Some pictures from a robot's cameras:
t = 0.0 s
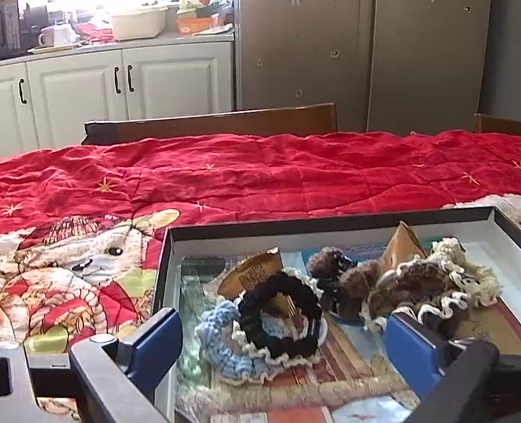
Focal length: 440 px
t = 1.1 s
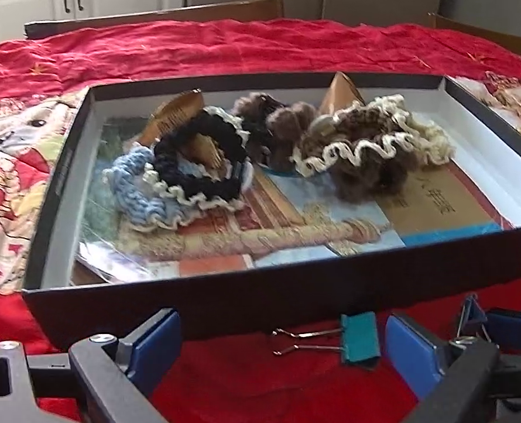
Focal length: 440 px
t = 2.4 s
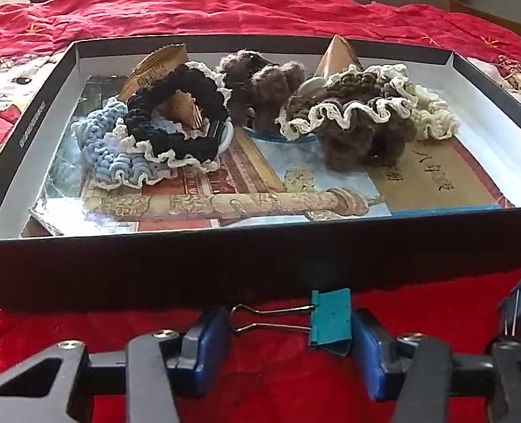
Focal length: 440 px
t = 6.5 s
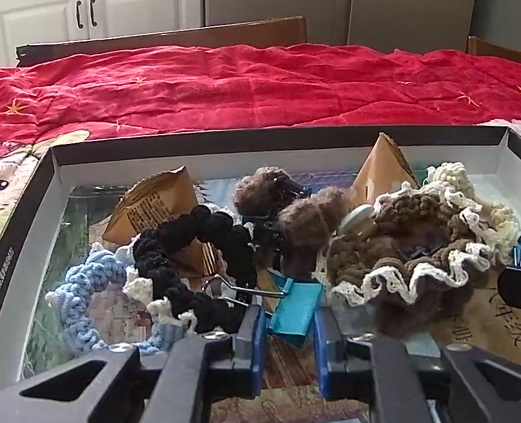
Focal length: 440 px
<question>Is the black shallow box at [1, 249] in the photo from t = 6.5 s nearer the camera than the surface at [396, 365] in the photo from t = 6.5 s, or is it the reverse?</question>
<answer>surface at [396, 365] in the photo from t = 6.5 s</answer>
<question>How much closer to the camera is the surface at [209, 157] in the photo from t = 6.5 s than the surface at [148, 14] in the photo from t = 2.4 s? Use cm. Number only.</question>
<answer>18.2</answer>
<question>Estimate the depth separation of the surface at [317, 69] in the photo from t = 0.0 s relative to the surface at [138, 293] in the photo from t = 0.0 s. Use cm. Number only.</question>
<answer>105.5</answer>
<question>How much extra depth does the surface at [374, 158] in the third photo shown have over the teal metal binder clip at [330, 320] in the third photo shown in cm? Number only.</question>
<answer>8.5</answer>
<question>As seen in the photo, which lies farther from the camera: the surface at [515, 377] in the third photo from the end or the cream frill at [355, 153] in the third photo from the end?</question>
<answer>cream frill at [355, 153] in the third photo from the end</answer>
